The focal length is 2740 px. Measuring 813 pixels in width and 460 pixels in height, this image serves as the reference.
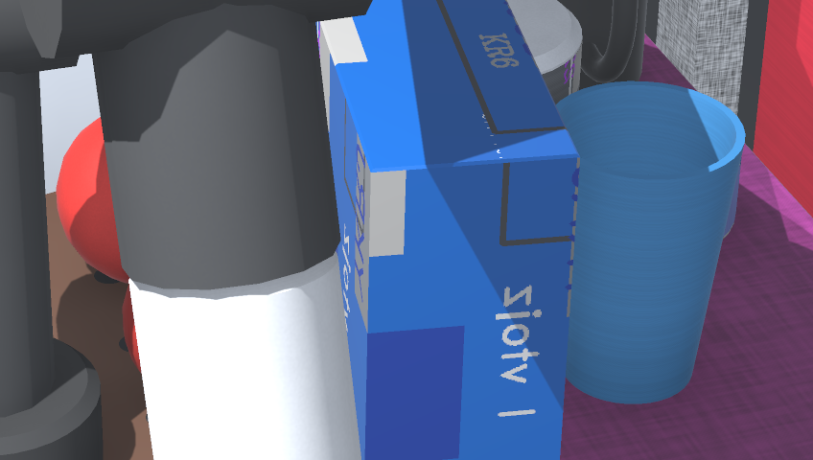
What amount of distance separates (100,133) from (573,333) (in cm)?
18.6

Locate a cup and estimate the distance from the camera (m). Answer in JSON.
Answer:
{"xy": [645, 233], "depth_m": 0.911}

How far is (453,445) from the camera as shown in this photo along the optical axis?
2.685 feet

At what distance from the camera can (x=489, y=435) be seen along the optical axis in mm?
819

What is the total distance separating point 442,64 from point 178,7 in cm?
33.5

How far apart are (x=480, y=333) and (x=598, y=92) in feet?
0.57

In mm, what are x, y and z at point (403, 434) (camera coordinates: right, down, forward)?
(-1, 61, 813)

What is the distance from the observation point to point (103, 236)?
980mm

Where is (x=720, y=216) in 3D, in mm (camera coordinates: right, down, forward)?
(106, -5, 923)

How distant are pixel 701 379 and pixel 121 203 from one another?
492 millimetres

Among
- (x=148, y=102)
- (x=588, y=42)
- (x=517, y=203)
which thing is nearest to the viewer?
(x=148, y=102)

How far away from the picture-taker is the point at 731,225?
3.445ft

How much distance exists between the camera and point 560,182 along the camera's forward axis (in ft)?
2.55

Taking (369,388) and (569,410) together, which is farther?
(569,410)

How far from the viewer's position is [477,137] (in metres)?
0.78

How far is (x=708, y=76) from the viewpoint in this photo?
2425 millimetres

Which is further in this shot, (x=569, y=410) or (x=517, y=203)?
(x=569, y=410)

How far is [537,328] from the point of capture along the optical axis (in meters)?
0.80
